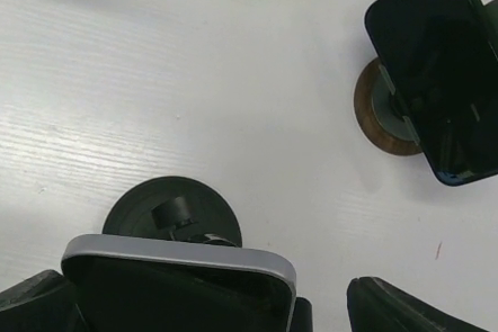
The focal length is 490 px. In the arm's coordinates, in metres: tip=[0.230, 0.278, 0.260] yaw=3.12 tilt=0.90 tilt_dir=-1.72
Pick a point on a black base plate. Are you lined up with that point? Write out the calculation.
Black base plate: pixel (130, 223)
Where the gripper would land if it went straight down: (209, 281)
Offset right in the picture ≈ -0.026 m
Offset up in the picture ≈ 0.021 m
Picture right, in the arm's axes = (cos(yaw), sin(yaw)) = (cos(3.12), sin(3.12)) = (-1.000, 0.022)
Picture up, in the arm's axes = (-sin(yaw), cos(yaw)) = (-0.022, -1.000)
Move = offset right · picture right + offset up · picture up = -0.026 · (-1.000, 0.022) + 0.021 · (-0.022, -1.000) = (0.026, -0.022) m
Target = tip + move = (0.230, 0.278) + (0.026, -0.022) = (0.256, 0.256) m
Length of the move = √(0.026² + (-0.022)²) = 0.034 m
Lined up (within 0.02 m)? 0.034 ≥ 0.02, so no
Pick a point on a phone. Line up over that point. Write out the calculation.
Phone: pixel (461, 105)
Where the gripper would land if it went straight down: (209, 281)
Offset right in the picture ≈ 0.204 m
Offset up in the picture ≈ 0.106 m
Picture right, in the arm's axes = (cos(yaw), sin(yaw)) = (cos(3.12), sin(3.12)) = (-1.000, 0.022)
Picture up, in the arm's axes = (-sin(yaw), cos(yaw)) = (-0.022, -1.000)
Move = offset right · picture right + offset up · picture up = 0.204 · (-1.000, 0.022) + 0.106 · (-0.022, -1.000) = (-0.206, -0.102) m
Target = tip + move = (0.230, 0.278) + (-0.206, -0.102) = (0.024, 0.176) m
Length of the move = √((-0.206)² + (-0.102)²) = 0.230 m
Lined up before moving (within 0.02 m)? 0.230 ≥ 0.02, so no
